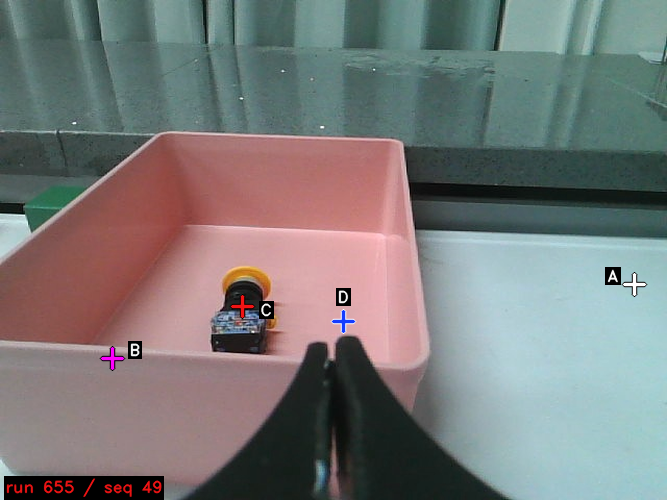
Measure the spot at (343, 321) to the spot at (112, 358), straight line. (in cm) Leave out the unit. 20.0
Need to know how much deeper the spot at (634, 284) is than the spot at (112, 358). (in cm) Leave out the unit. 22.6
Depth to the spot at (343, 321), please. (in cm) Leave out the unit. 40.1
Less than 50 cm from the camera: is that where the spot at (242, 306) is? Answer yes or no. yes
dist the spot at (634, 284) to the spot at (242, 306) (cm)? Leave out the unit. 34.5
